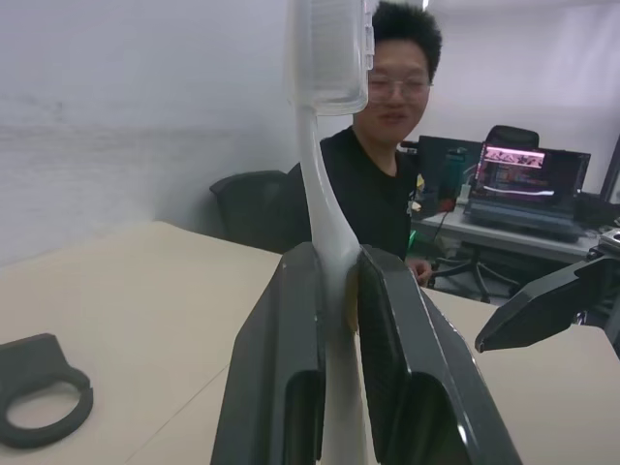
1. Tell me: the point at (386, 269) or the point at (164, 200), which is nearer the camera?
the point at (386, 269)
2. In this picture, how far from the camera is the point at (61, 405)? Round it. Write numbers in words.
thirty-seven centimetres
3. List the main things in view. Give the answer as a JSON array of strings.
["black gripper jaws", "white handle with a clear plastic cover", "person", "beige table", "black ring-shaped part", "laptop", "desk", "chair", "glasses"]
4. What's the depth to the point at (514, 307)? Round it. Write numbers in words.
nineteen centimetres
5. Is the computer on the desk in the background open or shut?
It is open, with its screen lit.
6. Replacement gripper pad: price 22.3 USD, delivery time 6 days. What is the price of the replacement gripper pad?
22.3 USD
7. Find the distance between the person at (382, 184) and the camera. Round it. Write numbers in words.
eighty-eight centimetres
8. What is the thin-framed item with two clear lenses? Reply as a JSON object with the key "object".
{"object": "glasses"}
